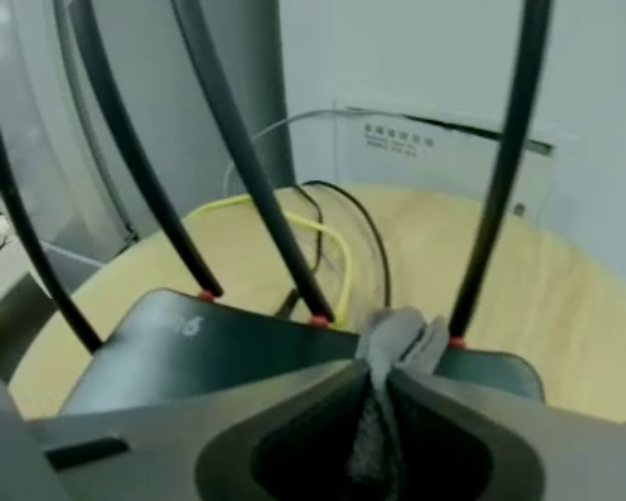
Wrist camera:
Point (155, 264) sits 27 centimeters from the camera.
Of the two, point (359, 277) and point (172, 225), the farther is point (359, 277).
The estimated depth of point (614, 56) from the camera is 14 centimeters.
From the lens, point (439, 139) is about 31 centimeters away.
